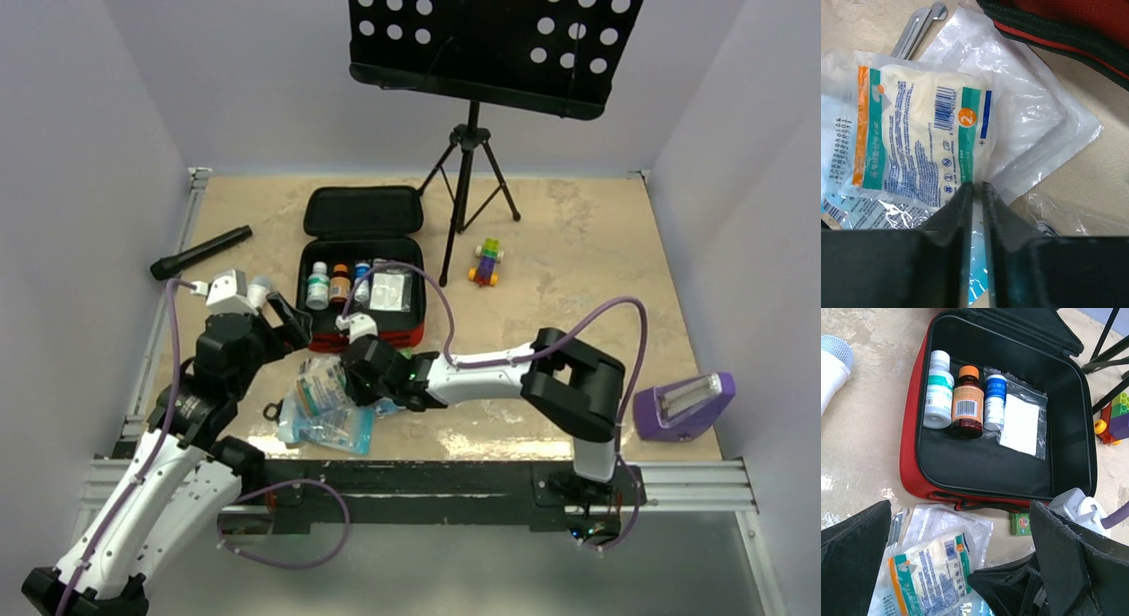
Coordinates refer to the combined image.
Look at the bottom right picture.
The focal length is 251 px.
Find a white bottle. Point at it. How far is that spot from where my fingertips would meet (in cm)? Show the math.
Where the fingertips would meet: pixel (959, 505), depth ≈ 14.8 cm
White bottle: pixel (937, 395), depth ≈ 30.5 cm
Ahead = object depth - fingertip depth = 30.5 - 14.8 = 15.7 cm
Right of the fingertips ≈ -3.6 cm
Down from the fingertips ≈ -10.9 cm
Total distance = sqrt(ahead^2 + right^2 + down^2) = sqrt(15.7^2 + (-3.6)^2 + (-10.9)^2) = 19.4 cm
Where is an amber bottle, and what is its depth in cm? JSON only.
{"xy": [967, 404], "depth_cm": 32.2}
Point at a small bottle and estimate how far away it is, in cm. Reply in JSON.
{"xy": [994, 398], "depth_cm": 35.9}
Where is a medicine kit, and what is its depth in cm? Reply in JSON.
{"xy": [909, 430], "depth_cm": 27.2}
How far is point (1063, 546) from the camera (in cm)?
9.5
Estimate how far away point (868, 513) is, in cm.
11.8
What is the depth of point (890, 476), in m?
0.310
